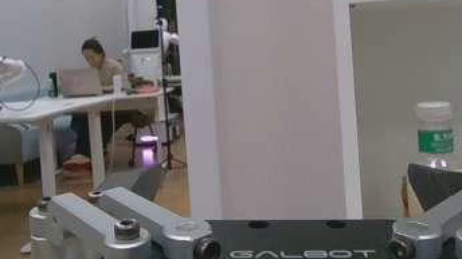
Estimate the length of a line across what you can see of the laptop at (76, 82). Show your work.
Actual size: about 32.4 cm
Edge pixels: (59, 83), (98, 81)
Apparent size = sqrt((98 - 59)^2 + (83 - 81)^2) = 39 px
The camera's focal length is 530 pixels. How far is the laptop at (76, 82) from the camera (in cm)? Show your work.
Distance = focal length * actual size / apparent size = 530 * 32.4 / 39 = 440.3 cm
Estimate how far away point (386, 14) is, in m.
0.825
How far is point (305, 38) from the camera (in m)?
0.849
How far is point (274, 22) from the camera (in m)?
0.856
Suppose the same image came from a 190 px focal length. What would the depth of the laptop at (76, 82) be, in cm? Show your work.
Distance = focal length * actual size / apparent size = 190 * 32.4 / 39 = 157.8 cm
